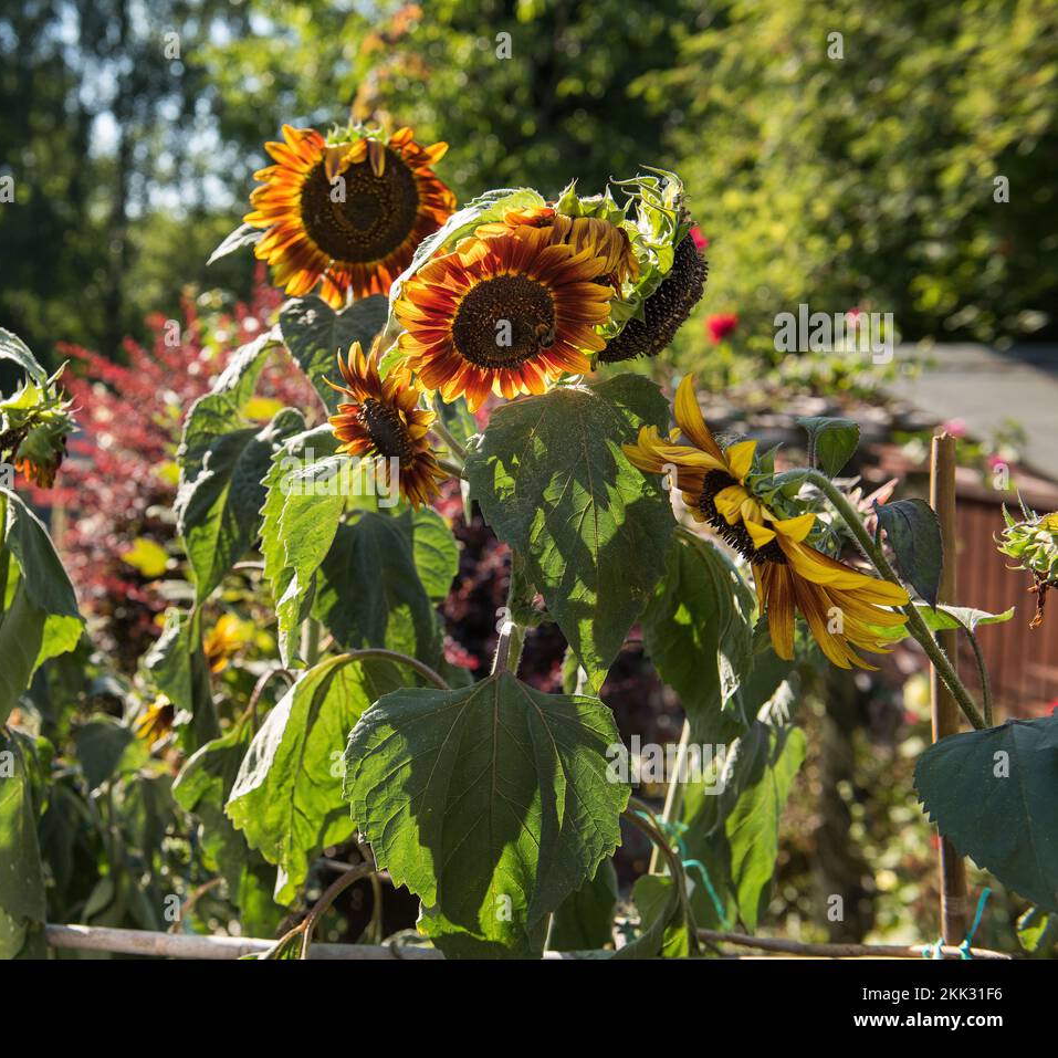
What's the camera depth reading for the large green leaf near column 578, row 507? Measure in meters.
~1.32 m.
How far is the sunflower near column 771, row 542 from where the picture was taken? Measure in meters.
~1.34 m.
Guess how far the wooden stake near column 938, row 688 is from the lens. Measure in meters.
~1.49 m.
What distance separates the surface at column 681, row 486 from the camera? Measure in meters.
~1.36 m.
Going by depth from the camera, is the surface at column 465, row 831 the nearer one relative to the surface at column 351, row 194? (Y/N)
Y.
Straight-line distance, the sunflower near column 771, row 542 to the large green leaf near column 578, row 507? Measure in meters.
~0.15 m.
